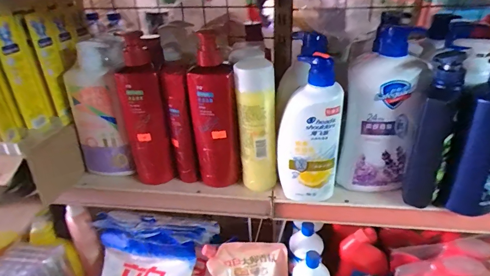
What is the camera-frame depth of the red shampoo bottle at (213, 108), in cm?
53.8
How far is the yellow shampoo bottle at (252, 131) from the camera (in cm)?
52.8
